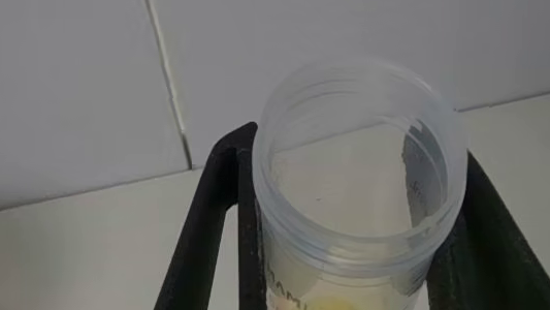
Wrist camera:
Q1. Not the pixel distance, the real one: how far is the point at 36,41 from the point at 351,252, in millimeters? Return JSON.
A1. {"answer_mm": 342}

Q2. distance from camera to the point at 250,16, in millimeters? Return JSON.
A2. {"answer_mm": 411}

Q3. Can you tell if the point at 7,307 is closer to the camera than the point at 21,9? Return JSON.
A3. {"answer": false}

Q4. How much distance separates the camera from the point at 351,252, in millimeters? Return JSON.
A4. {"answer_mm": 95}

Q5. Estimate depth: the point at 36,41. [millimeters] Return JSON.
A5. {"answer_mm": 392}

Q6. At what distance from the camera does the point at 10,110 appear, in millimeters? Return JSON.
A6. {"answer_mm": 424}

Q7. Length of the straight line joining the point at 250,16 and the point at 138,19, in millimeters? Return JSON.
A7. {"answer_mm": 67}

